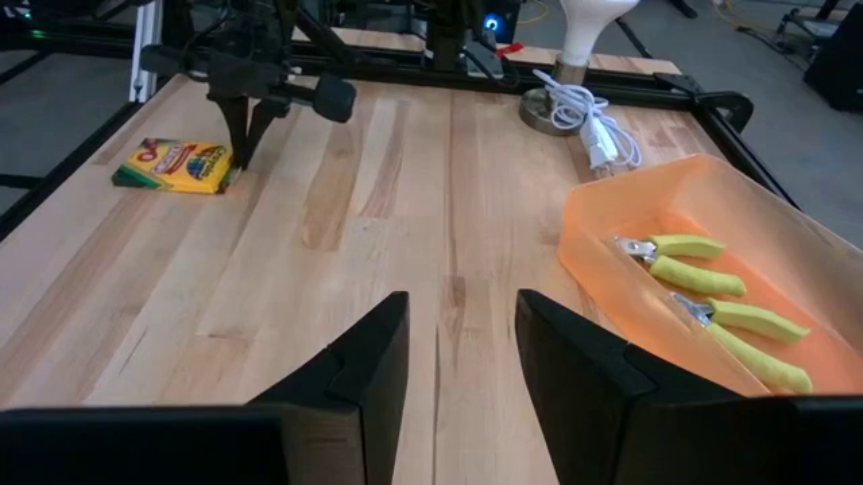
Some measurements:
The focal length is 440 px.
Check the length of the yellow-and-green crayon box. That's around 10 centimeters.
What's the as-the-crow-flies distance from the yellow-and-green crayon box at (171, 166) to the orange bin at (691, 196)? It's about 51 centimeters.
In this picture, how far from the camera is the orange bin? The orange bin sits about 44 centimeters away.
